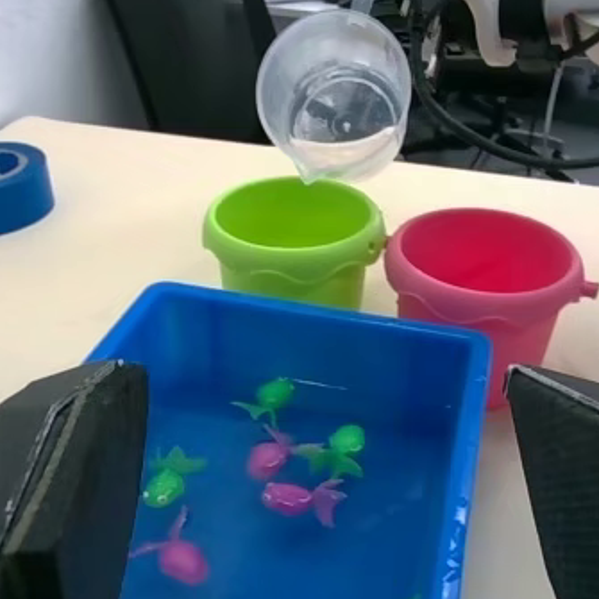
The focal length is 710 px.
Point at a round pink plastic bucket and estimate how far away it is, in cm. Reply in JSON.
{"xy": [496, 274], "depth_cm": 47.7}
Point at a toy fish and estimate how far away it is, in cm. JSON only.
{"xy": [183, 562], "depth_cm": 32.1}
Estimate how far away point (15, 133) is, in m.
0.885
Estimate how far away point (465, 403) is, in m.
0.316
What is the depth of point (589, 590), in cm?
7.6
